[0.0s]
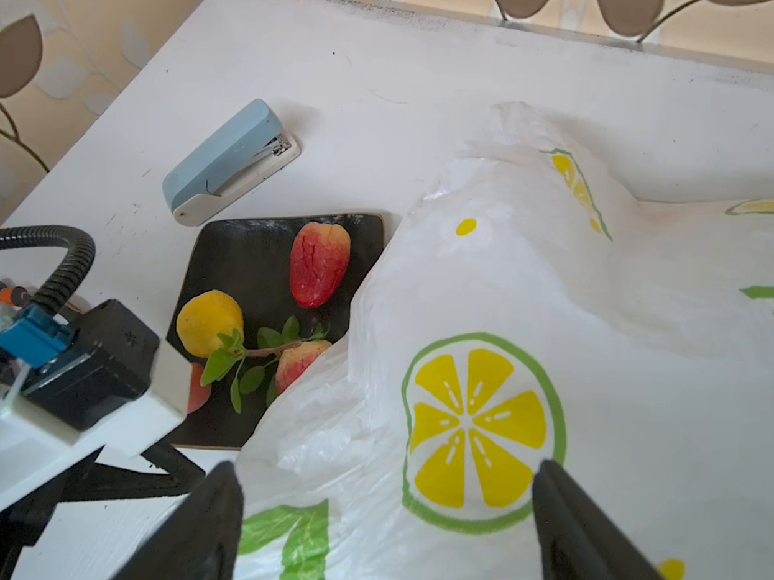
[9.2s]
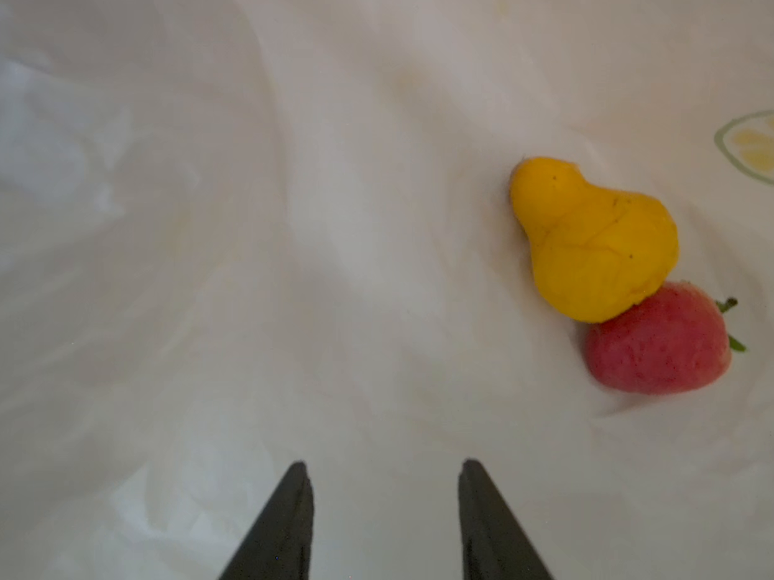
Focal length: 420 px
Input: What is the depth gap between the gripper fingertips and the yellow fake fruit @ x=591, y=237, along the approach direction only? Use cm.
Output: Still 10.2 cm.
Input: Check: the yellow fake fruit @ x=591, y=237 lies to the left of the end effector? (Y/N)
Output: N.
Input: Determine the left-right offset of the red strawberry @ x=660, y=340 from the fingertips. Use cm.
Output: 13.1 cm to the right, approximately.
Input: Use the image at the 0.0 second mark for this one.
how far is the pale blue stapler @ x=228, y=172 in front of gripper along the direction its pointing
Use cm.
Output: 37.2 cm or so.
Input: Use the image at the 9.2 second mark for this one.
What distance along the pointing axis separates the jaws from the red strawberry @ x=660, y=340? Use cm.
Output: About 9.4 cm, forward only.
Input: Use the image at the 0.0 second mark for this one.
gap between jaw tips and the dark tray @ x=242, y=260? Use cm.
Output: 35.4 cm from the fingertips.
